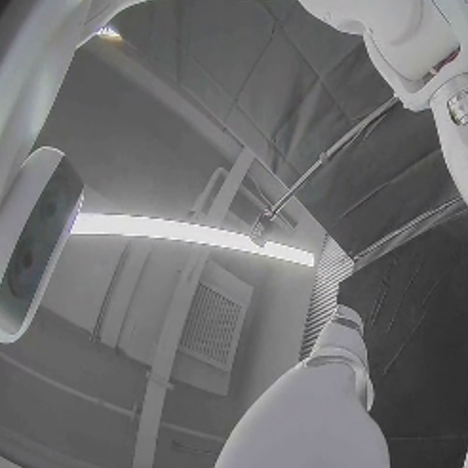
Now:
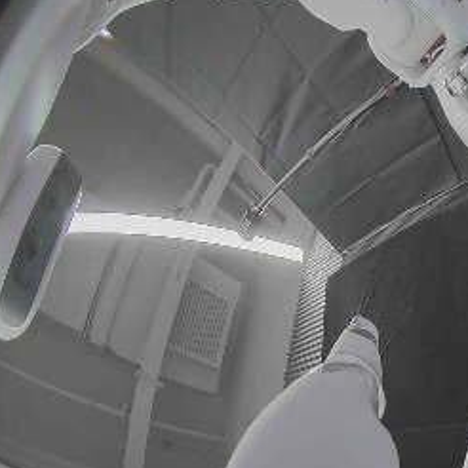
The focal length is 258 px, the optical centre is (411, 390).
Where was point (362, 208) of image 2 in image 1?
[374, 213]
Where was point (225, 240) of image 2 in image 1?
[235, 244]
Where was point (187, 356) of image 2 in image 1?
[198, 358]
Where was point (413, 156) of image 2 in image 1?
[426, 162]
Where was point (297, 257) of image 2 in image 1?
[308, 262]
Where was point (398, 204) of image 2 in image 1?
[410, 210]
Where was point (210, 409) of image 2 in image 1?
[220, 412]
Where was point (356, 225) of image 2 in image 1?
[368, 231]
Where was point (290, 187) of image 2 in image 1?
[302, 192]
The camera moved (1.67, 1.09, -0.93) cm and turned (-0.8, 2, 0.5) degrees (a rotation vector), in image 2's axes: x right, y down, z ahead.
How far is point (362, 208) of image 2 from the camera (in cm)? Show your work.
Match in image 1: (374, 213)
Lens distortion: too large to triangulate
Depth ~ 138.8 cm
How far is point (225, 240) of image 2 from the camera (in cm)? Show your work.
Match in image 1: (235, 244)
Lens distortion: too large to triangulate
Depth ~ 138.2 cm
